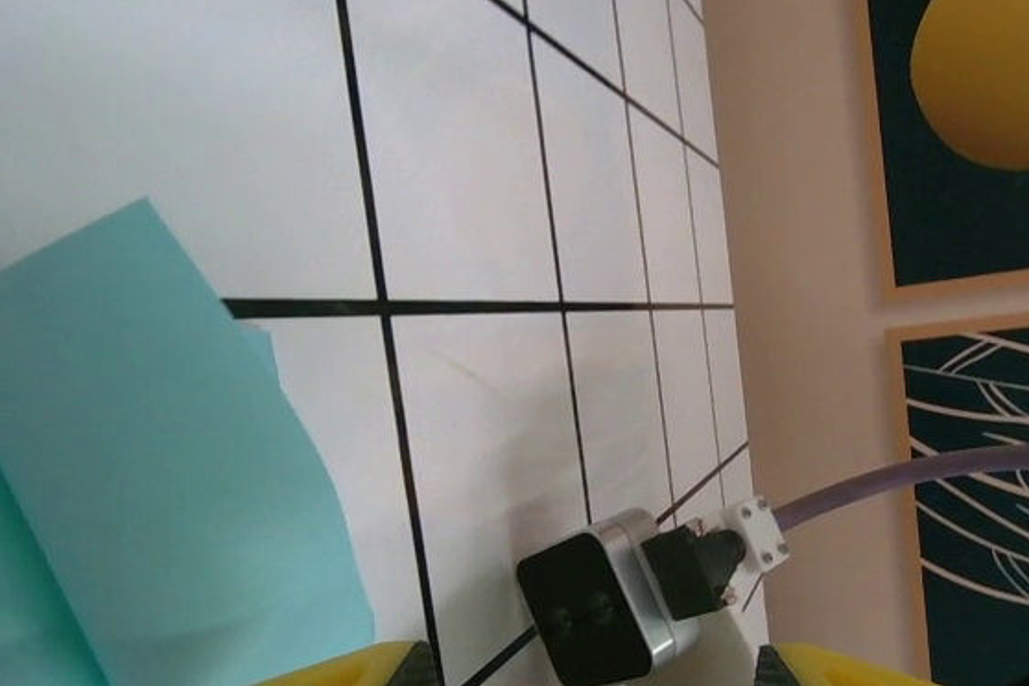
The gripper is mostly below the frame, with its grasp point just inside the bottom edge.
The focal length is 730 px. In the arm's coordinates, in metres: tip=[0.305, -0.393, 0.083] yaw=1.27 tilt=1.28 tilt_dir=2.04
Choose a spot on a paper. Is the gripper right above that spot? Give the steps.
Paper: at (155, 480)
Where the gripper would land: (195, 658)
Error right in the image ≈ -0.013 m
Error up in the image ≈ 0.027 m
Image right, in the arm's axes = (cos(yaw), sin(yaw)) = (cos(1.27), sin(1.27)) = (0.296, 0.955)
Image up, in the arm's axes = (-sin(yaw), cos(yaw)) = (-0.955, 0.296)
Move = error right × image right + error up × image up = -0.013 × (0.296, 0.955) + 0.027 × (-0.955, 0.296) = (-0.030, -0.004) m
Goal = tip + move = (0.305, -0.393) + (-0.030, -0.004) = (0.275, -0.397) m
Distance to move = √((-0.030)² + (-0.004)²) = 0.030 m
Lined up (within 0.02 m)? 0.030 ≥ 0.02, so no
